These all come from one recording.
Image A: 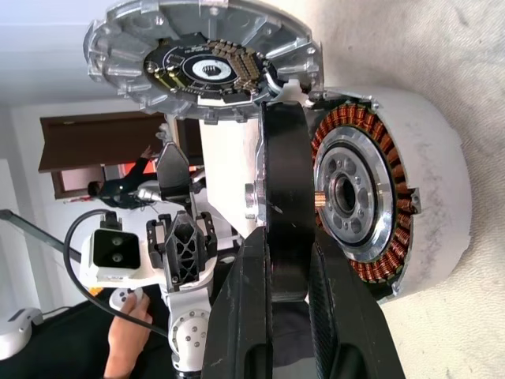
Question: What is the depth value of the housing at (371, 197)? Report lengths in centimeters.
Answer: 13.6

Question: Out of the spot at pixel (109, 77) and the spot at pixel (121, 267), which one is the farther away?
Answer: spot at pixel (121, 267)

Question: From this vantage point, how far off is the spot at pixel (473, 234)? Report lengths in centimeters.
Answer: 11.9

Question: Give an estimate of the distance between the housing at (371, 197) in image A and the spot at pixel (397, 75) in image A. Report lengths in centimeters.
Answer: 5.9

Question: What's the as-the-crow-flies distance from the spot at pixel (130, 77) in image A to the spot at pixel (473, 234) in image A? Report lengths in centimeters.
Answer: 14.8

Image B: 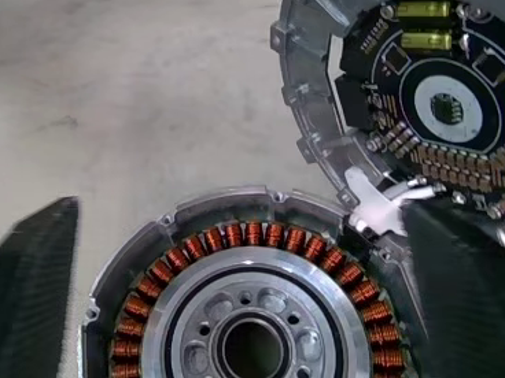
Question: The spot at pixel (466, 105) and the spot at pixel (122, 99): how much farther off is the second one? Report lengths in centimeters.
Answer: 10.4

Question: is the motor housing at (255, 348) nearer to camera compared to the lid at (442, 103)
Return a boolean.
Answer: False

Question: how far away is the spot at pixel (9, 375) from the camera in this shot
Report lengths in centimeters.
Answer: 6.5

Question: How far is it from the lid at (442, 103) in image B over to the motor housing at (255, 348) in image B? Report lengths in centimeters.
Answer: 7.5

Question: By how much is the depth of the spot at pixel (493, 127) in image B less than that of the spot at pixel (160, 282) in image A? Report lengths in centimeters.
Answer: 16.2

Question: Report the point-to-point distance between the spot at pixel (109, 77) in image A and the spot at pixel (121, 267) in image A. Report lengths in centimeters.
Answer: 18.0

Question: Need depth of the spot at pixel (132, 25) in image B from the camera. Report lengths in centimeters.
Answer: 23.8

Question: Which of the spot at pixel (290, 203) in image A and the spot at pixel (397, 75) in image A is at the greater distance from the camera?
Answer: spot at pixel (397, 75) in image A

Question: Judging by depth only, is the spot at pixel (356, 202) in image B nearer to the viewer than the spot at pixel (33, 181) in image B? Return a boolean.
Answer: True

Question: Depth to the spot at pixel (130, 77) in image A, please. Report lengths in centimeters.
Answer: 12.5

